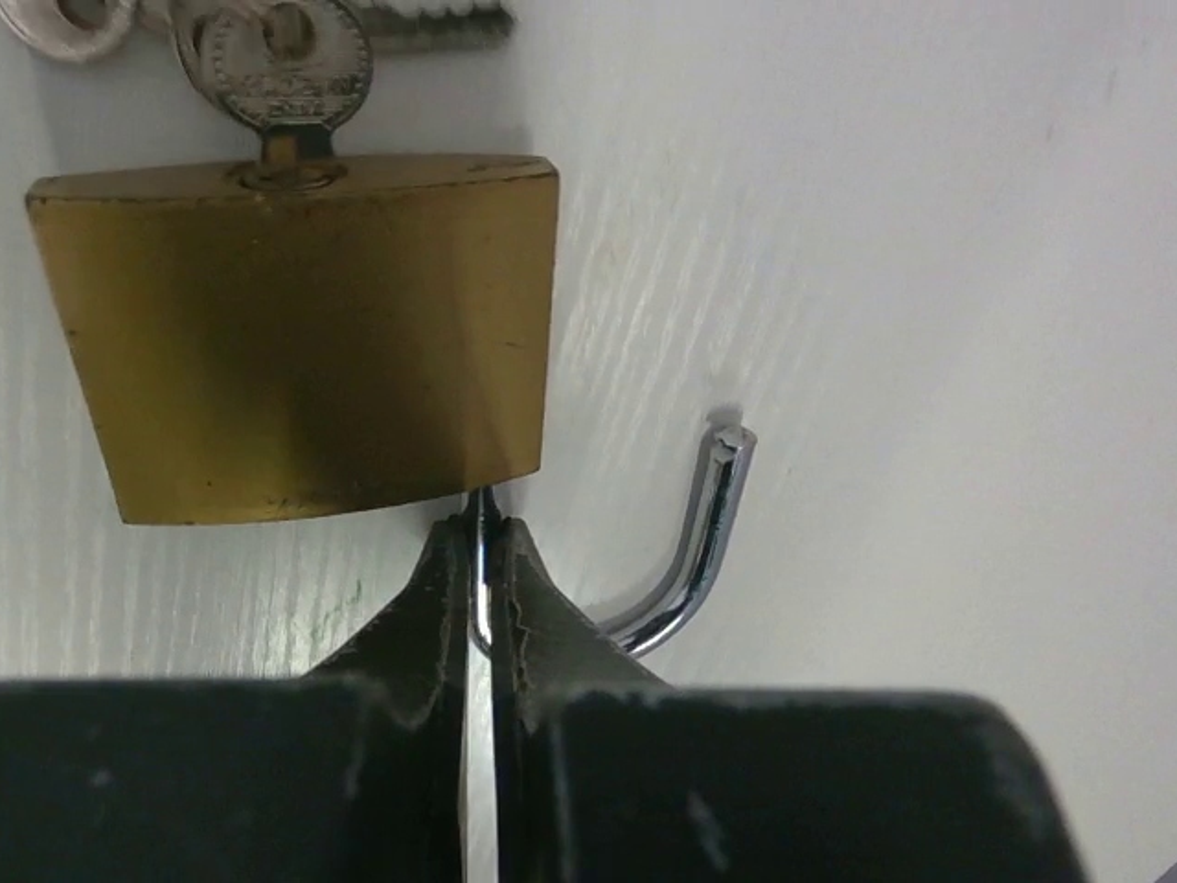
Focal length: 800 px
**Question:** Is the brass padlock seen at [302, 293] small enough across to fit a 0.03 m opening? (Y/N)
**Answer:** N

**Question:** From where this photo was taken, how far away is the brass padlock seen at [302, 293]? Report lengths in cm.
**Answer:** Estimated at 10.3 cm.

